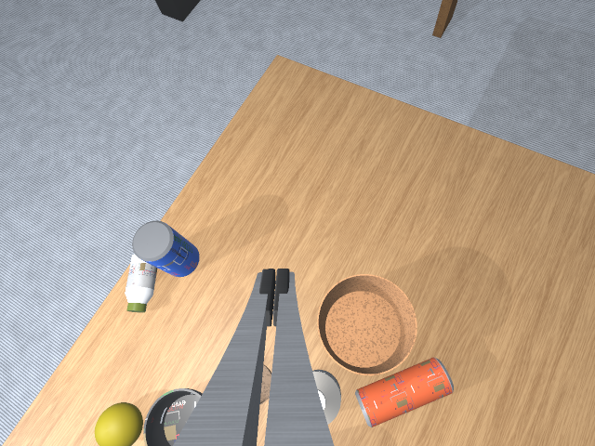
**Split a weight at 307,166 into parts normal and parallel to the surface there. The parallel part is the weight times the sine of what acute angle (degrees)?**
0

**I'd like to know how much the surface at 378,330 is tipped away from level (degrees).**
0

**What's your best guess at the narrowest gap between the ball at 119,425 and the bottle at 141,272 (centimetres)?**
14

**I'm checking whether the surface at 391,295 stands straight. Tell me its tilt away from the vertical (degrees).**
4

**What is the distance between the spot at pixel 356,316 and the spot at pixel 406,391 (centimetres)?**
13

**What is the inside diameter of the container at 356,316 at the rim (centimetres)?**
13

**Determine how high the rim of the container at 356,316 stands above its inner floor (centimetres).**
10

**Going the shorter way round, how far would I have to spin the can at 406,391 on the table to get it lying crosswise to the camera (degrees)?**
21

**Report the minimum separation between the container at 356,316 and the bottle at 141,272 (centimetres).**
30

